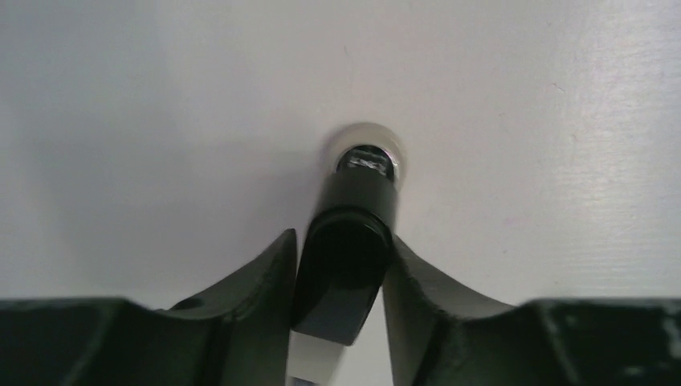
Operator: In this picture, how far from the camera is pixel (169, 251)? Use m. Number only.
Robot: 0.192
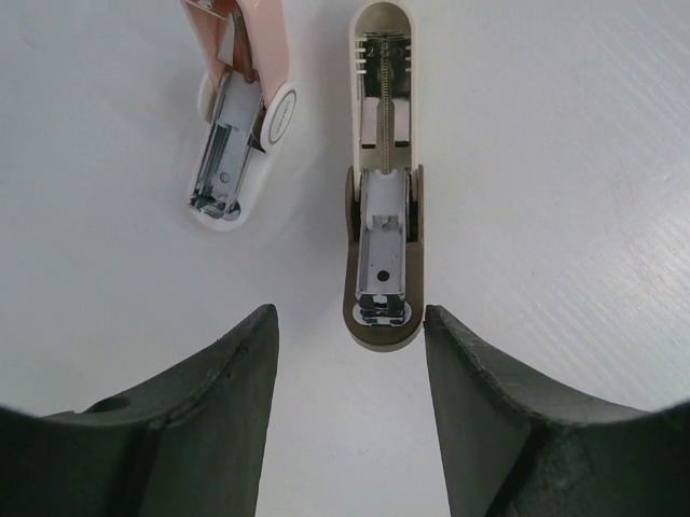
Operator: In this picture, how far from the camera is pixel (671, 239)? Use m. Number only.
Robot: 0.170
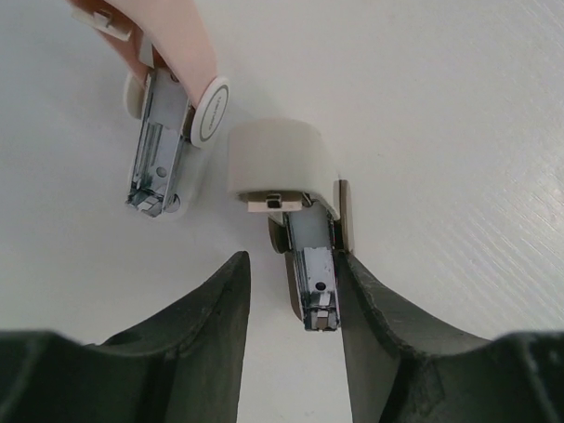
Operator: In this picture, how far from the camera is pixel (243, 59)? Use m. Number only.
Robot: 0.144
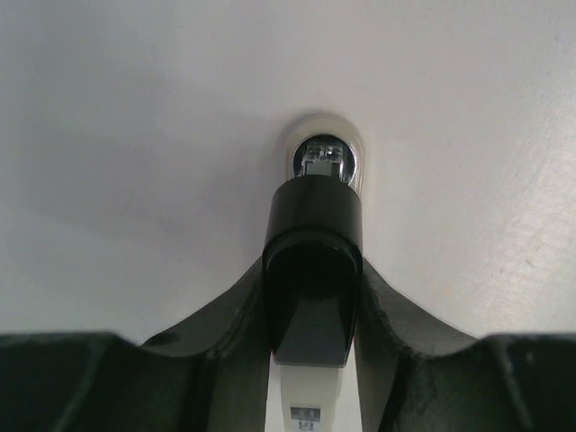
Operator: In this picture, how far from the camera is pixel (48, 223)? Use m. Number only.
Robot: 0.229
